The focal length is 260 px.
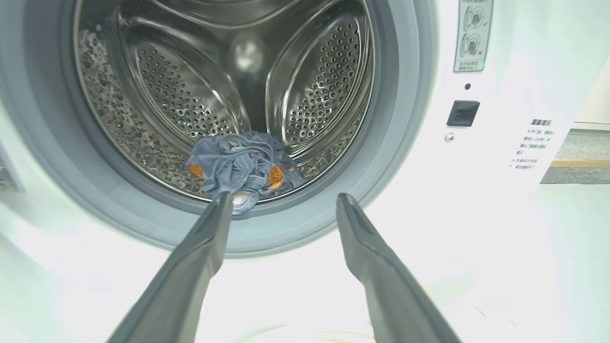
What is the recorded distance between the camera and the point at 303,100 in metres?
0.562

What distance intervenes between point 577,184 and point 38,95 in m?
1.683

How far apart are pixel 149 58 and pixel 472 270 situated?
63.0 cm

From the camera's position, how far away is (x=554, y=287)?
653mm

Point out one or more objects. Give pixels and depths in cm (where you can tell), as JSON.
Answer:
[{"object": "clothes", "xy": [244, 164]}, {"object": "grey ring", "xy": [400, 119]}, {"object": "drum", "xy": [166, 92], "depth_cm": 52.6}]

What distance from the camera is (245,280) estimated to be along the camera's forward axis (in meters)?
0.306

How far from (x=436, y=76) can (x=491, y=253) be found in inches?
8.56

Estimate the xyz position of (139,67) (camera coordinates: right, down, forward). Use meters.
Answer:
(-0.326, -0.205, 0.493)

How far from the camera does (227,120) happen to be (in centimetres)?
57.4

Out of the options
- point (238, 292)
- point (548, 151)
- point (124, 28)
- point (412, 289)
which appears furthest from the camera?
point (124, 28)

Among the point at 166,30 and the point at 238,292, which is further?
the point at 166,30

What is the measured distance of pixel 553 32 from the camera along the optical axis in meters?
0.180

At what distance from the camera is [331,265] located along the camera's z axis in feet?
1.003

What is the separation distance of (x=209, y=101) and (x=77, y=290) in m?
0.403

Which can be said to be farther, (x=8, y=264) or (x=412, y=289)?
(x=8, y=264)

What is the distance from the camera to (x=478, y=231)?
27.4 centimetres

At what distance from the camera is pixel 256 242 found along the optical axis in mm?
283

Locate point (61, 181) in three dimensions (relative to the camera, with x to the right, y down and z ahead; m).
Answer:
(-0.211, 0.008, 0.211)
